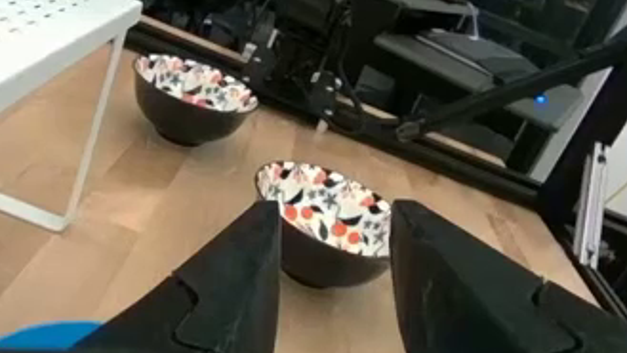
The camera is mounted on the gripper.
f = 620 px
Let me know the depth of the spot at pixel x=260, y=81. (in centimetres) Format: JSON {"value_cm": 75.9}
From the viewpoint of this shot, is the spot at pixel x=597, y=218 under 55 cm away? Format: JSON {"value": false}
Please report the distance between the lens and the spot at pixel x=279, y=60. (in centimetres) Format: JSON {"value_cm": 74.6}
What distance separates the spot at pixel x=279, y=60 from the spot at pixel x=151, y=62? (in centimetres) Format: JSON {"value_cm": 20.7}
Which is the more faraway one, the spot at pixel x=151, y=62 or the spot at pixel x=378, y=67? Format: JSON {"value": "spot at pixel x=378, y=67"}
